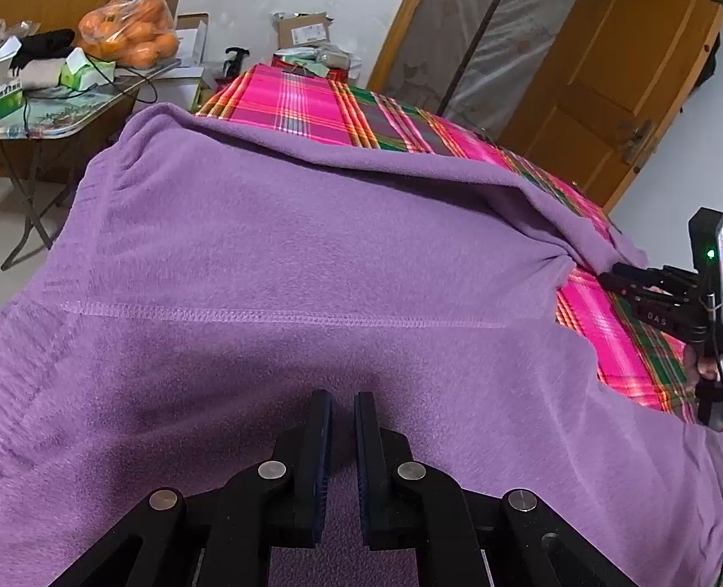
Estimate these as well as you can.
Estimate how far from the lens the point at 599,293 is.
30.9 centimetres
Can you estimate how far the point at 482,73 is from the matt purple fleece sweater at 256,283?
199.0 centimetres
